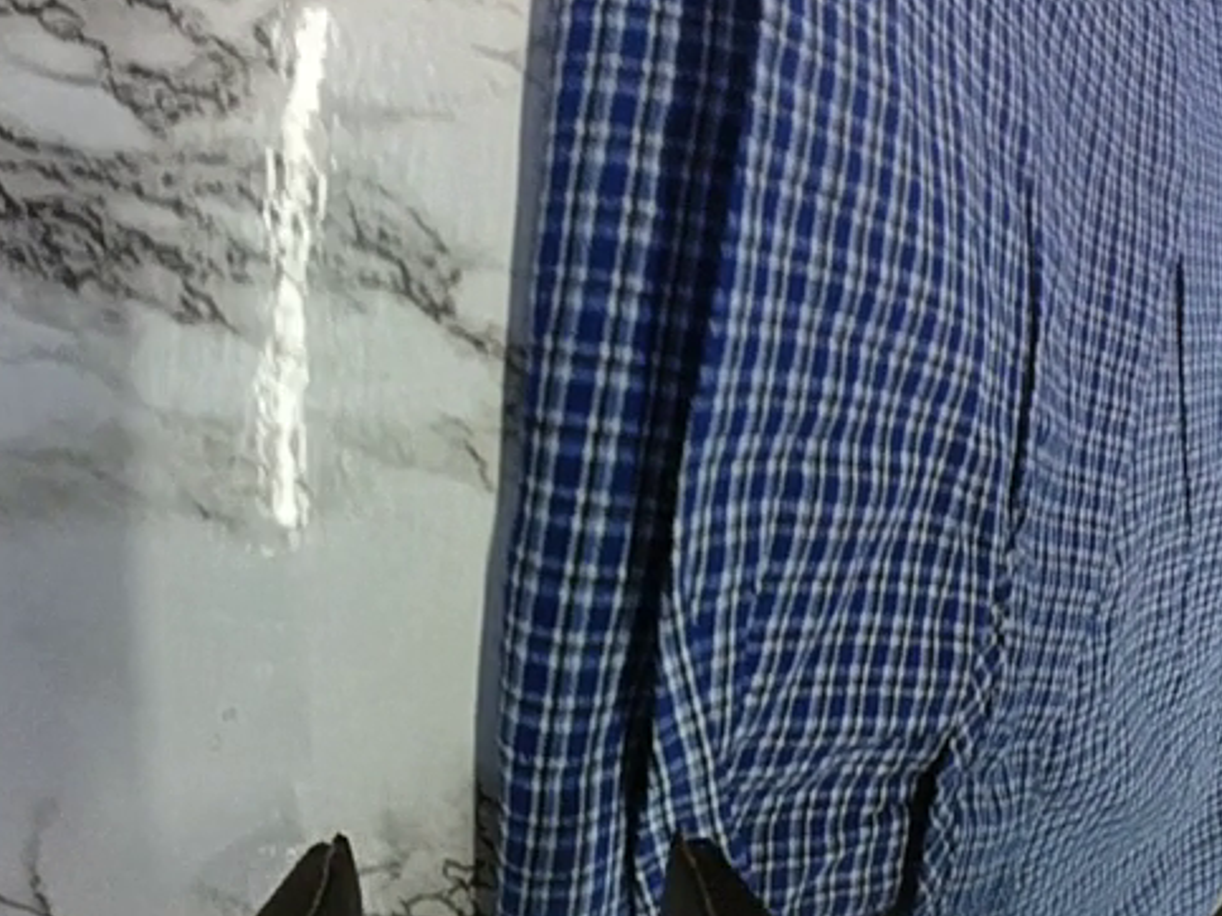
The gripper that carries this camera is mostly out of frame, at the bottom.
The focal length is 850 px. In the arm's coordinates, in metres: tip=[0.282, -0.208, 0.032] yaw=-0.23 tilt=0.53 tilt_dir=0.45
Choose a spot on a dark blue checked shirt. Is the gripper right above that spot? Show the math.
Dark blue checked shirt: at (901, 588)
Spot straight below the gripper: (440, 791)
Error right in the image ≈ 0.079 m
Error up in the image ≈ 0.022 m
Image right, in the arm's axes = (cos(yaw), sin(yaw)) = (cos(-0.23), sin(-0.23)) = (0.974, -0.228)
Image up, in the arm's axes = (-sin(yaw), cos(yaw)) = (0.228, 0.974)
Move = error right * image right + error up * image up = 0.079 * (0.974, -0.228) + 0.022 * (0.228, 0.974) = (0.082, 0.003) m
New position = tip + move = (0.282, -0.208) + (0.082, 0.003) = (0.364, -0.205) m
Length of the move = sqrt(0.082^2 + 0.003^2) = 0.082 m
Lined up (within 0.02 m)? 0.082 >= 0.02, so no
